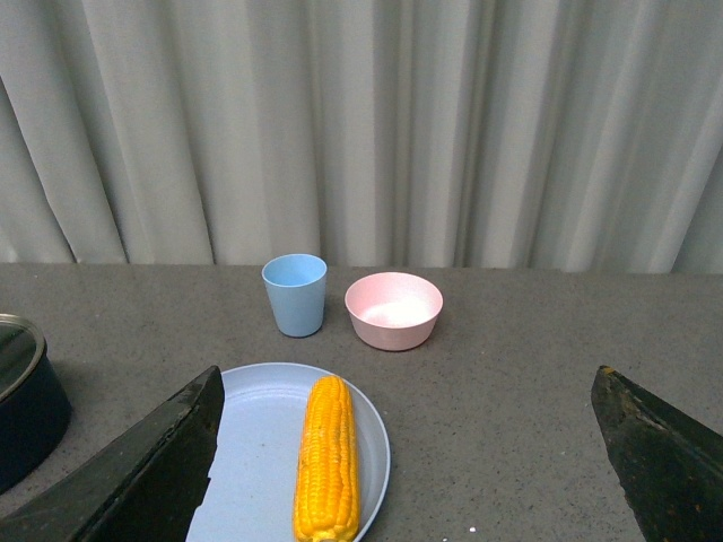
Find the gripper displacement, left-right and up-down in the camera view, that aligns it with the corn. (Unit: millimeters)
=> Left: 33 millimetres, down: 224 millimetres.
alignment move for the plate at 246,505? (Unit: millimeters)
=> Left: 102 millimetres, down: 273 millimetres.
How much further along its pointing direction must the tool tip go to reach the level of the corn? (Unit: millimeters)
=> 136 millimetres.
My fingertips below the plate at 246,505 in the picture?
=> No.
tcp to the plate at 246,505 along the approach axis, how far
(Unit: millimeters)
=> 145 millimetres.
